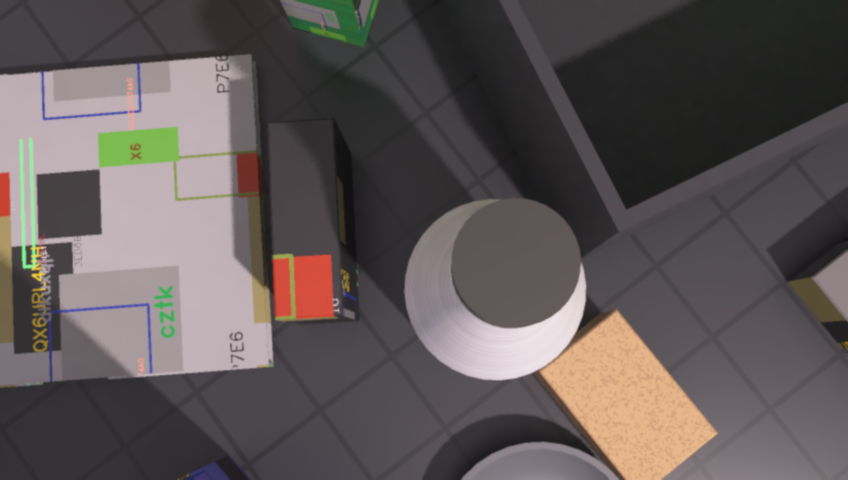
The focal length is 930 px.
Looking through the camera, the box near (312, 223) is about 38 centimetres away.
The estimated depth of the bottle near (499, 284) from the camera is 21 centimetres.
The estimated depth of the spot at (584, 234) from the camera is 39 centimetres.
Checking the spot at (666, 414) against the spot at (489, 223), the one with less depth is the spot at (489, 223).
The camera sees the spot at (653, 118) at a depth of 45 centimetres.
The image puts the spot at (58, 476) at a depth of 44 centimetres.
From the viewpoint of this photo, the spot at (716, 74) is 45 centimetres away.
